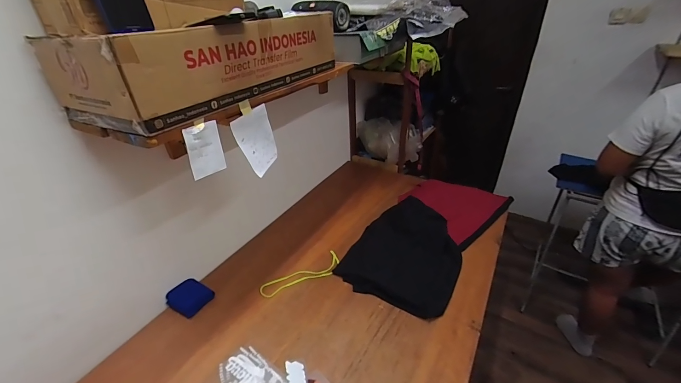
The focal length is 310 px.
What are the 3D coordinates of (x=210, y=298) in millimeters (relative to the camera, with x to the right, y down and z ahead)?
(-439, 364, 1039)

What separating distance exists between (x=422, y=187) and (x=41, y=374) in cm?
149.1

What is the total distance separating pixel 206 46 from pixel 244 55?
0.091 m

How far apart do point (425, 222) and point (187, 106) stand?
3.085 ft

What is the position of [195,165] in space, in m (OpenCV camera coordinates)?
(-0.291, -0.052, 0.615)

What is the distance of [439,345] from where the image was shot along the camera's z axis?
2.924 ft

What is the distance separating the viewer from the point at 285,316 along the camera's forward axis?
3.188ft

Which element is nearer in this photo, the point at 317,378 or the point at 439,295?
the point at 317,378

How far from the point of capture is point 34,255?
76.3 cm

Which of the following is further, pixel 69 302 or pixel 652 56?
pixel 652 56

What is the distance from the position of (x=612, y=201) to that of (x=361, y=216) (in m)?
1.086

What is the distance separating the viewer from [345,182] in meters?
1.737

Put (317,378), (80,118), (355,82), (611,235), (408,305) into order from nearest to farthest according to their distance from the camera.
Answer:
(80,118)
(317,378)
(408,305)
(611,235)
(355,82)

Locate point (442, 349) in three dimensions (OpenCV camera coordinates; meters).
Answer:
(0.293, 0.455, 0.883)

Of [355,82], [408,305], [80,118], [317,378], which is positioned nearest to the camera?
[80,118]

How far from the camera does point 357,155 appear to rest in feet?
6.235

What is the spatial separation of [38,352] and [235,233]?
61.8 centimetres

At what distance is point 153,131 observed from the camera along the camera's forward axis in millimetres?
534

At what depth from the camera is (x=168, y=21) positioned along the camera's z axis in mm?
620

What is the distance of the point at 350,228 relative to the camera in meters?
1.362

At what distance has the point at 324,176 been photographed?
1758 mm

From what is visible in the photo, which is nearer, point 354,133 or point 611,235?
point 611,235

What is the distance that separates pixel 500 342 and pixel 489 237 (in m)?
0.894
